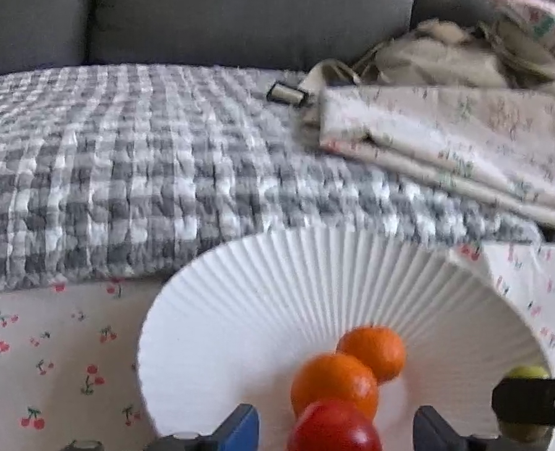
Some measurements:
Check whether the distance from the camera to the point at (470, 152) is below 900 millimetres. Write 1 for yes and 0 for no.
1

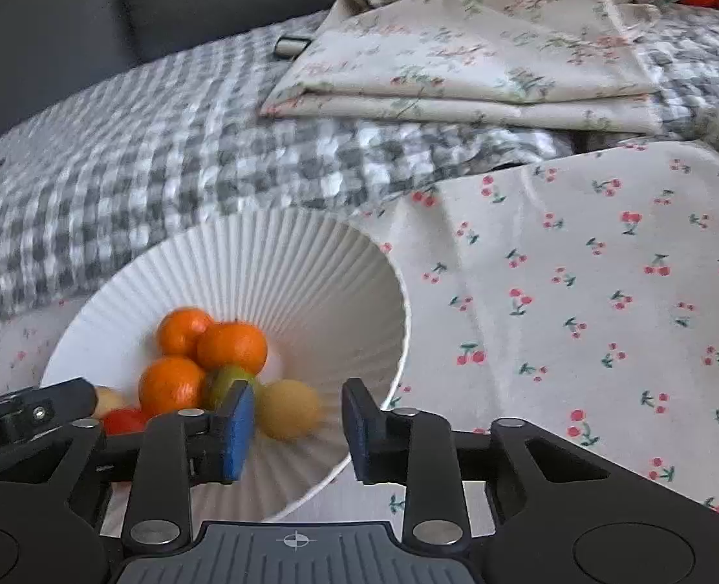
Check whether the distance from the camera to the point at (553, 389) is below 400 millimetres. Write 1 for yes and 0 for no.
1

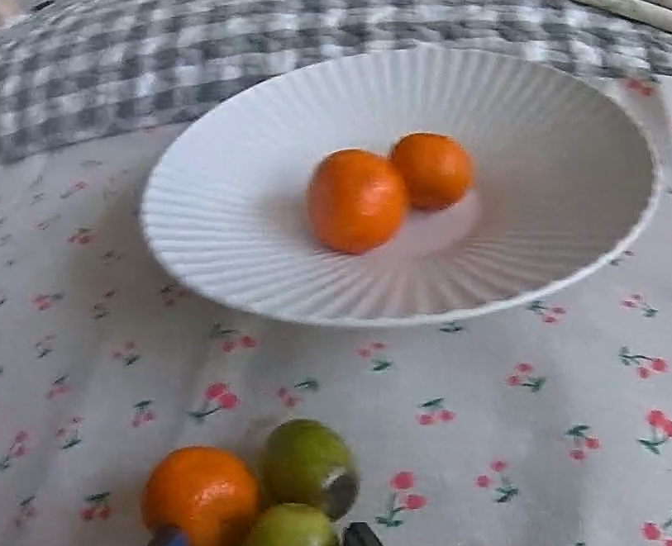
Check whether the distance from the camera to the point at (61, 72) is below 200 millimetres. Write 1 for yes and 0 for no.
0

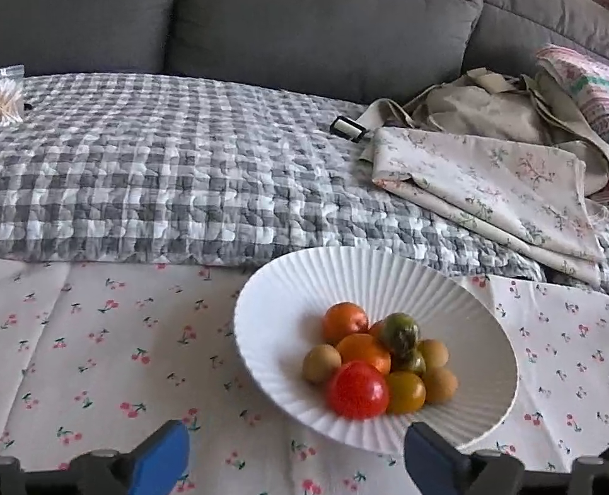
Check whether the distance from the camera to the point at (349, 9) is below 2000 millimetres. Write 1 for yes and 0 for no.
1

